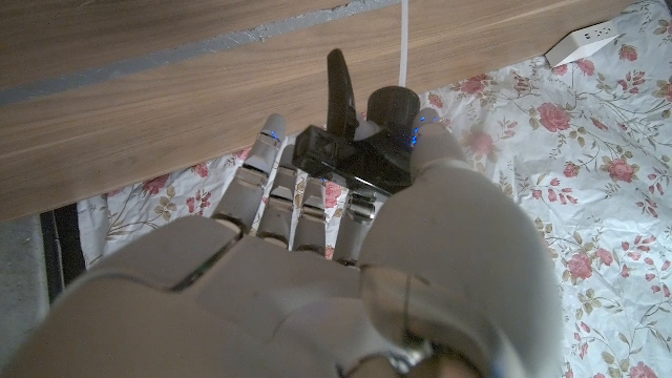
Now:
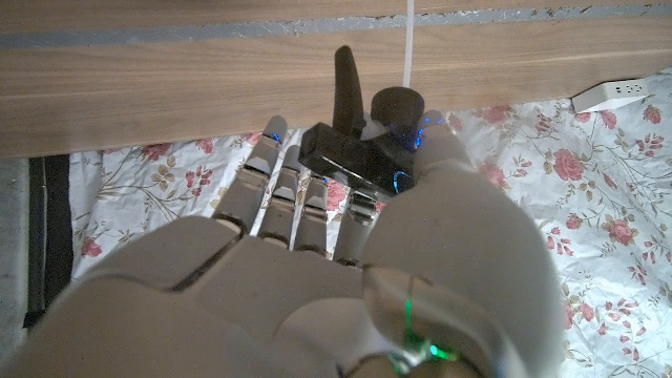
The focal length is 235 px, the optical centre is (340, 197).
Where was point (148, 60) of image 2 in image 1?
[132, 92]
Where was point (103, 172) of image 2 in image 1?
[109, 214]
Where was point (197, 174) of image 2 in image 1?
[197, 198]
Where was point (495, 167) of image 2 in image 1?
[482, 134]
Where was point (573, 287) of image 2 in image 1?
[585, 234]
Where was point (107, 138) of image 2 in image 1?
[108, 179]
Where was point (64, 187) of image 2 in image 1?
[75, 236]
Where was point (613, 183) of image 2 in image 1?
[603, 125]
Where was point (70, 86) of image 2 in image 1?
[67, 131]
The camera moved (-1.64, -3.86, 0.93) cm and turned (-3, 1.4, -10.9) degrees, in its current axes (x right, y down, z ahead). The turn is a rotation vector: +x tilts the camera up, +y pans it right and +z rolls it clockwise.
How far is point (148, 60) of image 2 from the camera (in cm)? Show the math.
Match in image 1: (132, 92)
Lens distortion: small, but non-square pixels can throw off triangulation
Depth ≈ 27.3 cm
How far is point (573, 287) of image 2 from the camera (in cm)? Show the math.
Match in image 1: (585, 234)
Lens distortion: small, but non-square pixels can throw off triangulation
Depth ≈ 51.9 cm
